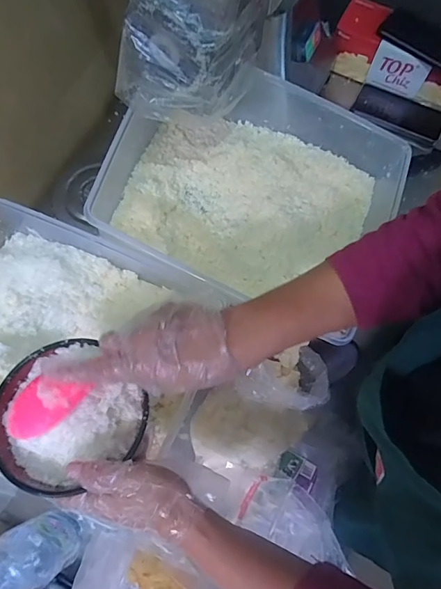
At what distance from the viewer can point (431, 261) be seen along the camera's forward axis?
33.8 cm

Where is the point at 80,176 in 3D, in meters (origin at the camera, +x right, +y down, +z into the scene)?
(-0.218, -0.183, 0.630)

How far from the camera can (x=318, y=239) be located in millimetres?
564

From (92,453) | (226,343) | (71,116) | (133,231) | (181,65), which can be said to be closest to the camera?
(226,343)

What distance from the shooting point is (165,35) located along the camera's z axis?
393 mm

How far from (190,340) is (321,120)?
0.39m

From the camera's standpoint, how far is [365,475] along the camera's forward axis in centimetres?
44.0

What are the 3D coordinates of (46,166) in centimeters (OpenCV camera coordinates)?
(-28.2, -20.8, 66.0)

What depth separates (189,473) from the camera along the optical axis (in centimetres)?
54.6

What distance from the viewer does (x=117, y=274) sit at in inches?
22.47

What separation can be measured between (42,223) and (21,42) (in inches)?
9.52

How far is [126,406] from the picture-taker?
0.40 meters

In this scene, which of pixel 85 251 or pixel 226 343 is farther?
pixel 85 251

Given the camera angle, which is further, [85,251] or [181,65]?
[85,251]

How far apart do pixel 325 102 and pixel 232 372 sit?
0.39 m

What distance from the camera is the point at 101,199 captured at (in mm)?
575

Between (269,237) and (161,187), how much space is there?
17.1cm

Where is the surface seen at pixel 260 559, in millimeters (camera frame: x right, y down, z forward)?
(34, 227, 347)

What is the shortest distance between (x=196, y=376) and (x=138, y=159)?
15.39 inches

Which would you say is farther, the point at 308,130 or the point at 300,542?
the point at 308,130

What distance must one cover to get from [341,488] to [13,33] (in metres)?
0.73

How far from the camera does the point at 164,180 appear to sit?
58.9 centimetres

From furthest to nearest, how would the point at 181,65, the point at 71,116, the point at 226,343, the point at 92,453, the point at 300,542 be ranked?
the point at 71,116 > the point at 300,542 > the point at 181,65 > the point at 92,453 > the point at 226,343
